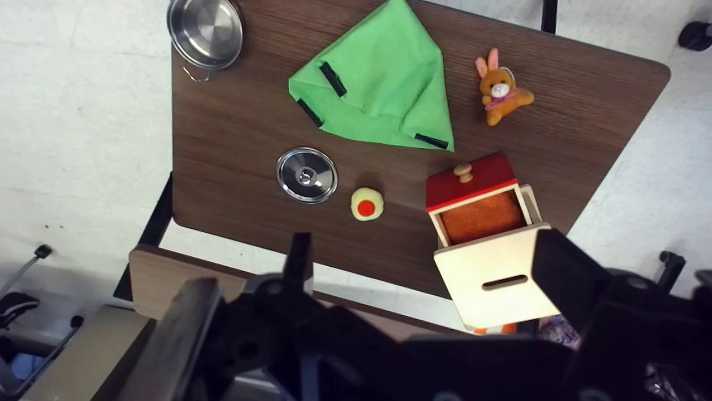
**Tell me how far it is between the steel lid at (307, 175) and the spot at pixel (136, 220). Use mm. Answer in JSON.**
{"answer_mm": 1486}

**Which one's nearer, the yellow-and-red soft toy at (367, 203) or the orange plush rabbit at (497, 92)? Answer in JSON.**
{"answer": "orange plush rabbit"}

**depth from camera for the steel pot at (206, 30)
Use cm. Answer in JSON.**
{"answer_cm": 54}

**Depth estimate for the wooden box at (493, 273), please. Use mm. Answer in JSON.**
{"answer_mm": 537}

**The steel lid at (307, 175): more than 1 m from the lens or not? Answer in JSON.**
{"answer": false}

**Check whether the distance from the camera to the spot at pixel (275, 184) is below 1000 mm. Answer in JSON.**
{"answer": true}

